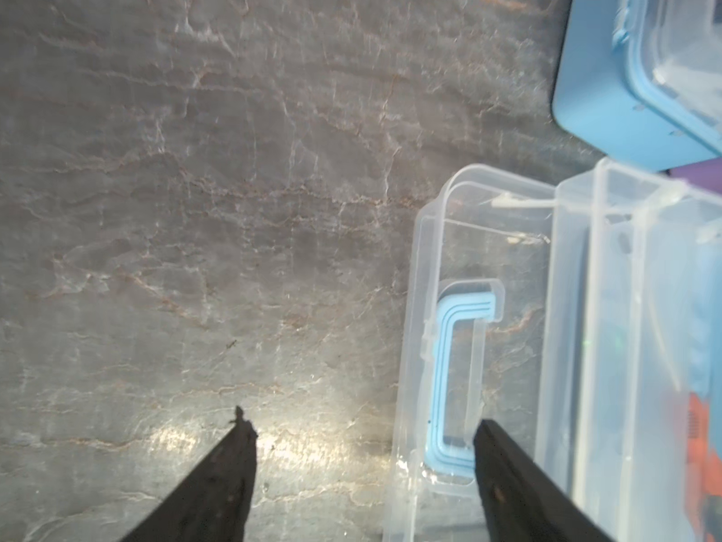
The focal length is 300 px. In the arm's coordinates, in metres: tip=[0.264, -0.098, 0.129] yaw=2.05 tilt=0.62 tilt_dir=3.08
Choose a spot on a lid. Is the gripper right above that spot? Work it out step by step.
Lid: at (709, 49)
Where the gripper would land: (299, 357)
Gap right in the picture: about 0.244 m
Gap up in the picture: about 0.185 m
Picture right, in the arm's axes = (cos(yaw), sin(yaw)) = (cos(2.05), sin(2.05)) = (-0.461, 0.887)
Picture up, in the arm's axes = (-sin(yaw), cos(yaw)) = (-0.887, -0.461)
Move = gap right * picture right + gap up * picture up = 0.244 * (-0.461, 0.887) + 0.185 * (-0.887, -0.461) = (-0.277, 0.131) m
Goal = tip + move = (0.264, -0.098) + (-0.277, 0.131) = (-0.013, 0.033) m
Length of the move = sqrt((-0.277)^2 + 0.131^2) = 0.306 m
Lined up (within 0.02 m)? 0.306 >= 0.02, so no
